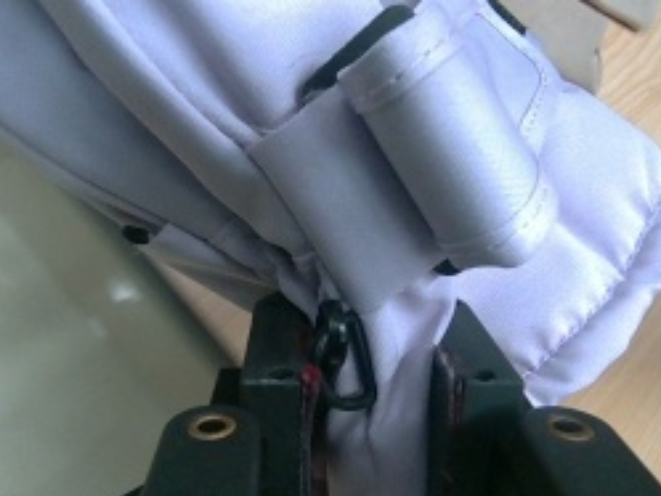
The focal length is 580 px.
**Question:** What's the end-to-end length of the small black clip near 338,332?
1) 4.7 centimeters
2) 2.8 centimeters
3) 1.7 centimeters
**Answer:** 3

